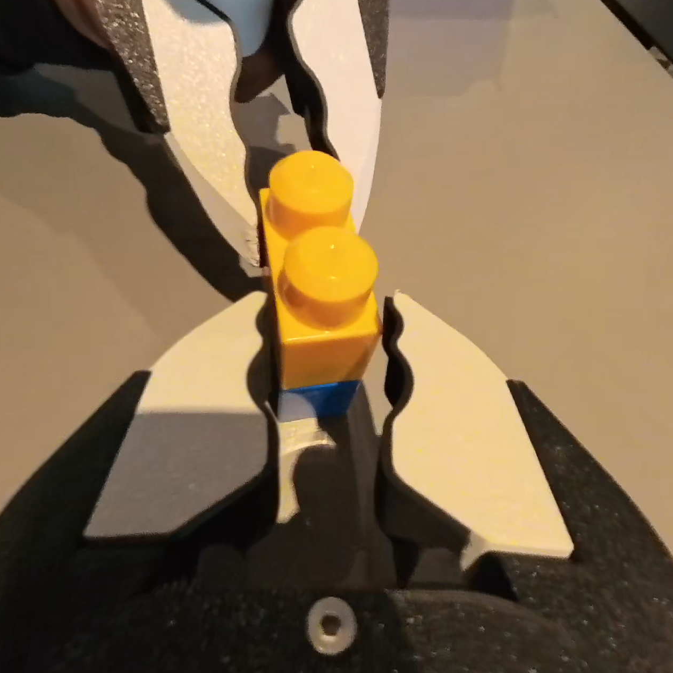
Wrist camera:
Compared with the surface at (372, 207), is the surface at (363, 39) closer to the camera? Yes
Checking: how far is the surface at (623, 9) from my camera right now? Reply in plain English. Approximately 0.43 m.
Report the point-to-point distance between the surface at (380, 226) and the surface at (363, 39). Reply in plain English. Estimated: 0.11 m.
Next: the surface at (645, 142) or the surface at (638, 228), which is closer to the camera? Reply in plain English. The surface at (638, 228) is closer to the camera.
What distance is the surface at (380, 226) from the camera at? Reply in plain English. The depth is 0.25 m.
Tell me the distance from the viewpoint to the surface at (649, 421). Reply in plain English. It's roughly 0.21 m from the lens.
